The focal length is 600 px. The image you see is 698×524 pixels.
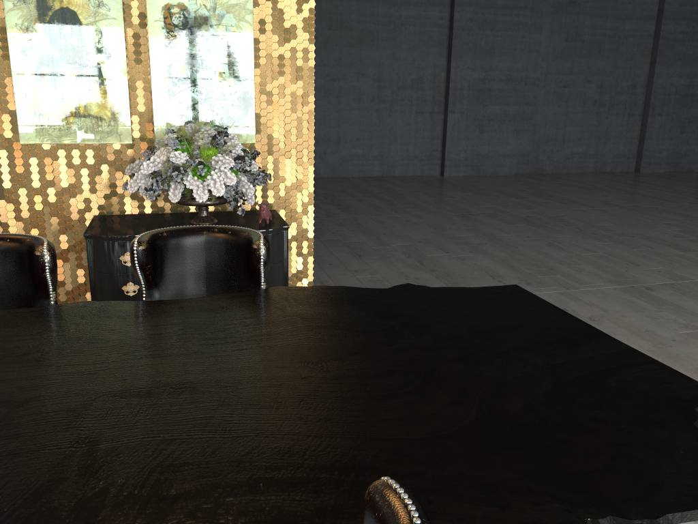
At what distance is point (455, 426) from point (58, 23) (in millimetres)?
3854

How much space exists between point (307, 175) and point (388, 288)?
2.61m

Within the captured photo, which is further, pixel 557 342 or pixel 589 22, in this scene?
pixel 589 22

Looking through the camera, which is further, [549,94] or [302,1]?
[549,94]

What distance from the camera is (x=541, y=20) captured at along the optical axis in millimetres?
12108

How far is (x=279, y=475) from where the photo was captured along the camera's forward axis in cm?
113

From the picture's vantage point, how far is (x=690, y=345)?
4.11 meters

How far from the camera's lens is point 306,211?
4.75 metres

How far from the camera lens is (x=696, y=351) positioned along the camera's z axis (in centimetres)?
402

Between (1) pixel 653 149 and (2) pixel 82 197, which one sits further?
(1) pixel 653 149

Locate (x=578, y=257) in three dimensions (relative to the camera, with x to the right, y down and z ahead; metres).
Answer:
(2.39, 0.02, 6.29)

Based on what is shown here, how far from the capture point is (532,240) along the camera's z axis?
6.99 metres

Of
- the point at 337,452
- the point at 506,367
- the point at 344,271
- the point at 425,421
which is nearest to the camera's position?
the point at 337,452

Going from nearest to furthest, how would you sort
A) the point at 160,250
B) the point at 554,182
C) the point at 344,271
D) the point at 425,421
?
the point at 425,421, the point at 160,250, the point at 344,271, the point at 554,182

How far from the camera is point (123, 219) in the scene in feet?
13.7

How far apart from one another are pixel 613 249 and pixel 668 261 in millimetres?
594

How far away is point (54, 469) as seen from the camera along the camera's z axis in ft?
3.71

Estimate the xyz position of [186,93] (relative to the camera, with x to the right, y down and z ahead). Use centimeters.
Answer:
(-114, -114, 425)

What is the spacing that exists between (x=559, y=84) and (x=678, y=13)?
299 cm

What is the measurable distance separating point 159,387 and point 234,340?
320mm

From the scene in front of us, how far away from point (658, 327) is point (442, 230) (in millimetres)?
3307

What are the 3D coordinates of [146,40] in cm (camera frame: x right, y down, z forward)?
(-138, -147, 412)

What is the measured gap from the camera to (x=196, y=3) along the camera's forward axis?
13.5 feet
